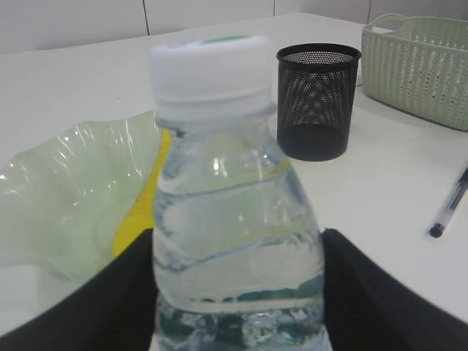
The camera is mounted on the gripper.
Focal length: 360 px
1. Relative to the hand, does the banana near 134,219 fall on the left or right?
left
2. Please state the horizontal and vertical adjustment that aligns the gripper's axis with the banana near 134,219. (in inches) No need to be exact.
left by 3, down by 2
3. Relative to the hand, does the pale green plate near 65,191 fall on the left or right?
left
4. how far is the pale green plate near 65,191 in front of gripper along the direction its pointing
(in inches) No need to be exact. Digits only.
7
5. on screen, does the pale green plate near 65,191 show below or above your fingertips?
above
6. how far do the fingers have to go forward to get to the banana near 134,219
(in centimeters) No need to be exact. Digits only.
12
